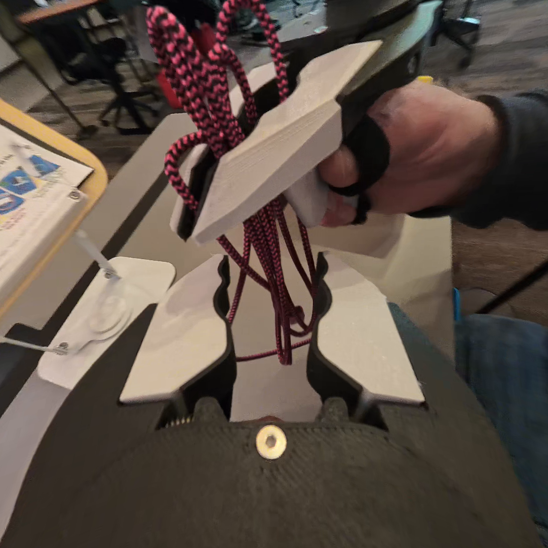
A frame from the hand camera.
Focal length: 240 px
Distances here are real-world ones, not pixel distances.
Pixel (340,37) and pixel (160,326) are 0.141 metres apart.
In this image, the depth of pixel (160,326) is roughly 0.080 metres.
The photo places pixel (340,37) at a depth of 0.107 metres.
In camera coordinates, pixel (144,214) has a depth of 0.526 metres.
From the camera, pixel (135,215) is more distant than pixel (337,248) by 0.154 metres.
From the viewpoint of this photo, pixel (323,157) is 0.086 metres away.
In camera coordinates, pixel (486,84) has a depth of 1.626 metres.
